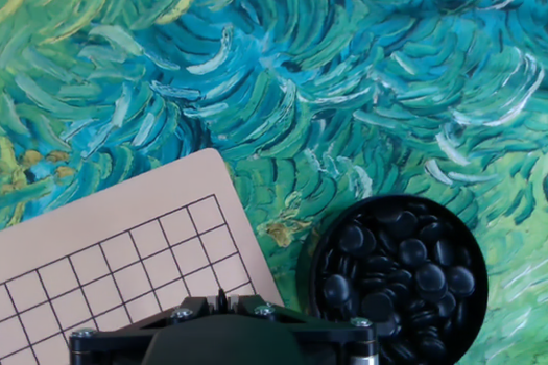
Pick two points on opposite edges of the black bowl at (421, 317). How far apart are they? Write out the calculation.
Real span ≈ 12.9 cm
Edge pixels: (328, 228), (479, 329)
Span in pixels = √((479 − 328)² + (329 − 228)²) = 182 px
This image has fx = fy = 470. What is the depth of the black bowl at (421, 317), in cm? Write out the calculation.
Distance = focal length × real span ÷ span in pixels = 470 × 12.9 ÷ 182 = 33.3 cm
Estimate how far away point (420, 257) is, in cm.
34.0
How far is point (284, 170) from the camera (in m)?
0.368
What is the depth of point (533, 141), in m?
0.400
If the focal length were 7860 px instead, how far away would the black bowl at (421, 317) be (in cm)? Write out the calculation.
Distance = focal length × real span ÷ span in pixels = 7860 × 12.9 ÷ 182 = 557.1 cm
